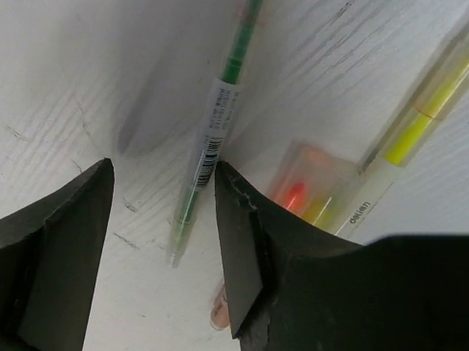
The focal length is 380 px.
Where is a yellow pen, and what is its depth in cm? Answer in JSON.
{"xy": [442, 90], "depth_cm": 11.7}
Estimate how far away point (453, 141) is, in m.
0.128
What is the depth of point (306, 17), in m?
0.113
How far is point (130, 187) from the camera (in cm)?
16.3
